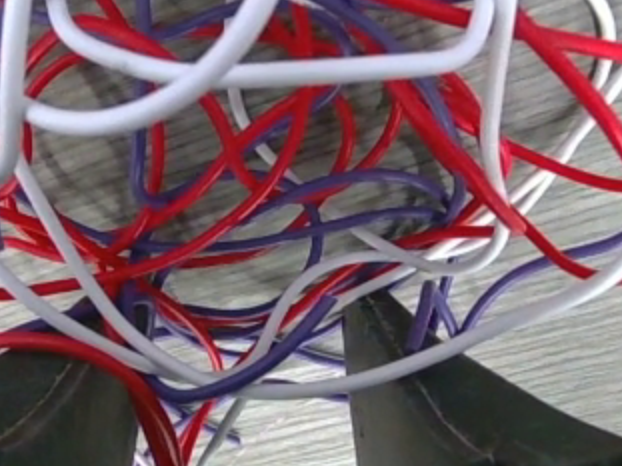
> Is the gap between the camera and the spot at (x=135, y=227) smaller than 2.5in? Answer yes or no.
no
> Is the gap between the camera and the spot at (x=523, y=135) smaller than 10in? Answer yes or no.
yes
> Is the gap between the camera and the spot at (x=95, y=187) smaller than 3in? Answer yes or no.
no
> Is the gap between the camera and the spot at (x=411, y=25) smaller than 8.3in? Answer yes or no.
yes
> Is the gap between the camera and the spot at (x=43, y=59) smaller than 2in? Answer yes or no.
no
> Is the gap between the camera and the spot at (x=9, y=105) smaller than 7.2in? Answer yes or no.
yes
